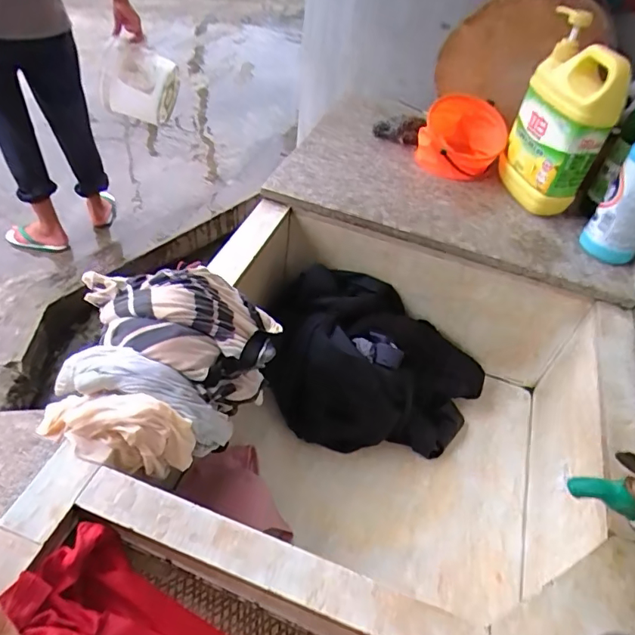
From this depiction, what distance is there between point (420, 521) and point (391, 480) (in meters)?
0.063

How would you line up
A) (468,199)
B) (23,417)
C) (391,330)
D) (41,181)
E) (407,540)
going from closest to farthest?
1. (407,540)
2. (391,330)
3. (468,199)
4. (23,417)
5. (41,181)

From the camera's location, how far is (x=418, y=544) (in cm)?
64.7

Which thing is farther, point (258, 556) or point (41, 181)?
point (41, 181)

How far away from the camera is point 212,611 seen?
412 mm

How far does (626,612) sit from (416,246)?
475 millimetres

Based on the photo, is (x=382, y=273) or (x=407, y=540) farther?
(x=382, y=273)

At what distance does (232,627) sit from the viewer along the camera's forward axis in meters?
0.409

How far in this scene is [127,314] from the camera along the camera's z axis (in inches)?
19.74

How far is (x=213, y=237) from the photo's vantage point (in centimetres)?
206.2

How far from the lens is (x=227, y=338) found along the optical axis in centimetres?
51.1

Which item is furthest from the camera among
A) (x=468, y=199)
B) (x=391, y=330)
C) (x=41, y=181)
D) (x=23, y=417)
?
(x=41, y=181)

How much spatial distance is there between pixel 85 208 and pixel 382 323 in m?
1.563

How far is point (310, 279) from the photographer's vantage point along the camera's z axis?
741 millimetres

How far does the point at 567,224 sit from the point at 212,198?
1.816 m

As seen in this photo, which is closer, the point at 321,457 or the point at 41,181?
the point at 321,457

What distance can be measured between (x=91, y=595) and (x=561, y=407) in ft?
2.300

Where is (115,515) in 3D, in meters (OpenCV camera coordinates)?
(-0.171, 0.167, 0.413)

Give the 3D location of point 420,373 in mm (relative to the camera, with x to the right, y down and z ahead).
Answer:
(148, 81, 701)

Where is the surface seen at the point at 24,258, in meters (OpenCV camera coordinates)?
(-1.094, -0.222, 1.830)

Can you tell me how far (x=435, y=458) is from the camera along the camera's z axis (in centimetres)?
70.5

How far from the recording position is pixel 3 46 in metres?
1.461

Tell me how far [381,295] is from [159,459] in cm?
42.4
